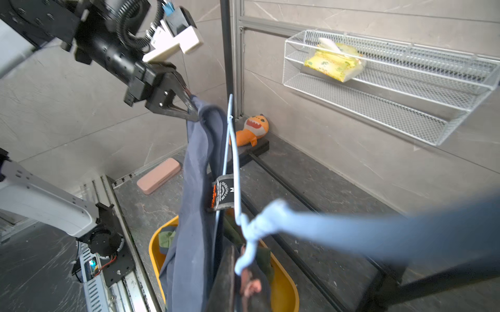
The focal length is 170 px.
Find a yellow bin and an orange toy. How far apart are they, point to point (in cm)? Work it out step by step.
Yellow bin: at (283, 289), depth ≈ 42.0 cm
Orange toy: at (256, 128), depth ≈ 80.0 cm
Offset in the image plane ≈ 42.1 cm
Depth offset = 80.0 − 42.0 = 38.0 cm
Distance = √(offset in the image plane² + depth offset²) = √(42.1² + 38.0²) = 56.7 cm
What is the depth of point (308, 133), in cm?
75.9
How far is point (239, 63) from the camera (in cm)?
86.7
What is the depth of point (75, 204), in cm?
37.4
